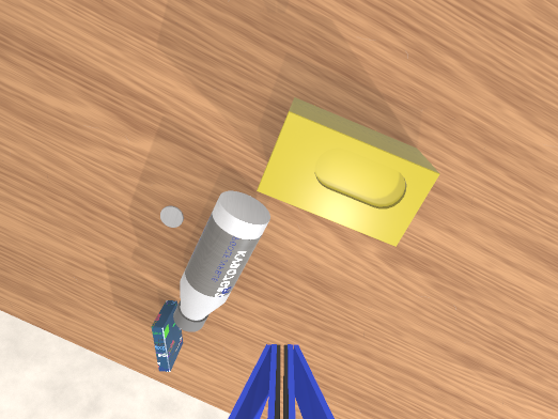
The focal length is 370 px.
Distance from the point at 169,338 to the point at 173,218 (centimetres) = 11.7
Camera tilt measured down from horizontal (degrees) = 64
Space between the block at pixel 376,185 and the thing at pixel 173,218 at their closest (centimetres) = 9.3
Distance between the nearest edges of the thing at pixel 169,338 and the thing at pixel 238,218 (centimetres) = 0.8
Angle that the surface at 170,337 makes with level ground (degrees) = 89
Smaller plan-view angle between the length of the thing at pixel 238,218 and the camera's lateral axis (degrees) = 64
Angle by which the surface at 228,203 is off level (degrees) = 89
